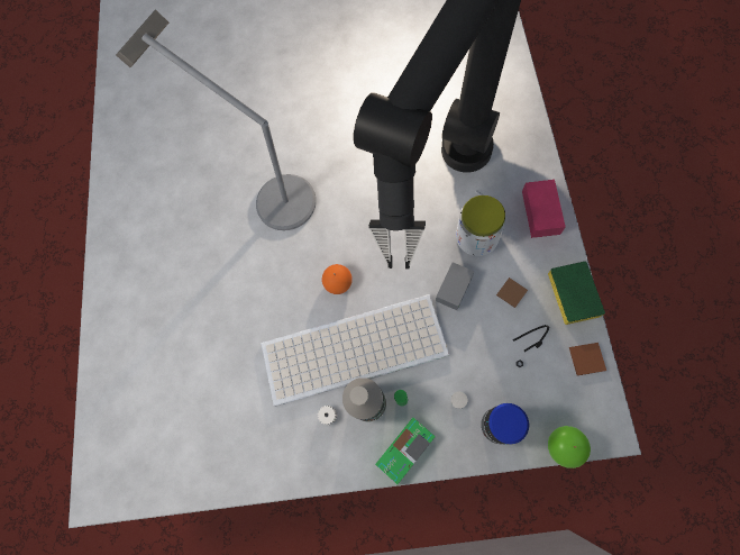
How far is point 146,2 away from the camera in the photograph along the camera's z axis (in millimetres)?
1372

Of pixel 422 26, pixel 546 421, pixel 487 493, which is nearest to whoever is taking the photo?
pixel 546 421

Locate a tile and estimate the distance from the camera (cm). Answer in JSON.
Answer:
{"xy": [512, 292], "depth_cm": 103.0}

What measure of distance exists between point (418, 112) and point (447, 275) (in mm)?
383

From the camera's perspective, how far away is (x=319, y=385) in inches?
39.22

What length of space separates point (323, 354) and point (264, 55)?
778 millimetres

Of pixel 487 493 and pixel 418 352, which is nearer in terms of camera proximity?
pixel 418 352

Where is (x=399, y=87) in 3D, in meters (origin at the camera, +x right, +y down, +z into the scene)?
(0.043, -0.277, 0.741)

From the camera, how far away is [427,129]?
2.532 ft

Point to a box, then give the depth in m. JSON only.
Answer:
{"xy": [404, 451], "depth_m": 0.934}

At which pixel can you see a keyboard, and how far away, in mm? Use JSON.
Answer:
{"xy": [353, 349], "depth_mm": 1015}

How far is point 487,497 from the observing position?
1.578m

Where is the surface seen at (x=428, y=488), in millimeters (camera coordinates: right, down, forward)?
(185, 662, 1601)

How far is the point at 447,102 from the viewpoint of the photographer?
3.902ft

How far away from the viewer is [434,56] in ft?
2.374

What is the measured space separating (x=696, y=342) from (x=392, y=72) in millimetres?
1313

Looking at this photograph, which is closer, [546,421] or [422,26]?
[546,421]

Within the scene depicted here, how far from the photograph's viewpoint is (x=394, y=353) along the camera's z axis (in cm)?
100.5

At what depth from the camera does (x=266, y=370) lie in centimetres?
102.0

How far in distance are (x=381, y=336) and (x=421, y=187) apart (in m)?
0.350
